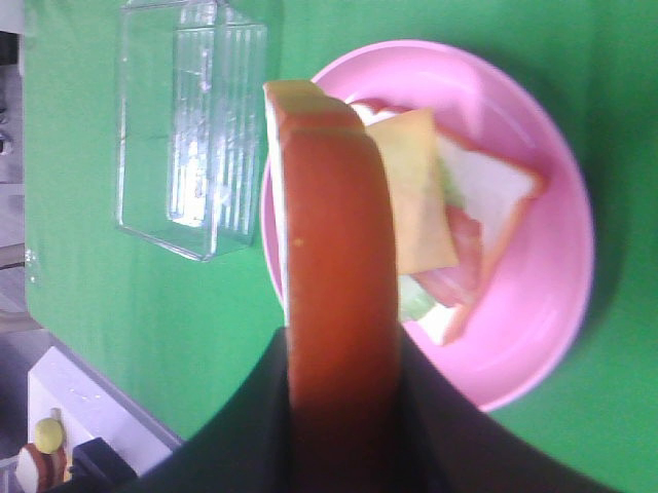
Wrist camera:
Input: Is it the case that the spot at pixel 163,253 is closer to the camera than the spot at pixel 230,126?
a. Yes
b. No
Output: b
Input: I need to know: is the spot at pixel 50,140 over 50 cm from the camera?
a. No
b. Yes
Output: b
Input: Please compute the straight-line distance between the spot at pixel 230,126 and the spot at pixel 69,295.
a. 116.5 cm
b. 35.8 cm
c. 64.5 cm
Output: b
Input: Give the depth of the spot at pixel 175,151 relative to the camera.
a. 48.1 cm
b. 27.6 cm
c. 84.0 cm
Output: a
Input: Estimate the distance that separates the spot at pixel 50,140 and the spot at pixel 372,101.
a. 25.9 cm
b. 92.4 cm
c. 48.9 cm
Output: c
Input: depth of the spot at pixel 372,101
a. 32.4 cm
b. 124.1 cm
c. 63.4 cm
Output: a
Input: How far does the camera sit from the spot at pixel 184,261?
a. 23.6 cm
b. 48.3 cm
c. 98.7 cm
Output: b
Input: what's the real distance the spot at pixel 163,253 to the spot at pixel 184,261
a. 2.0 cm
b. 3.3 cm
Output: b
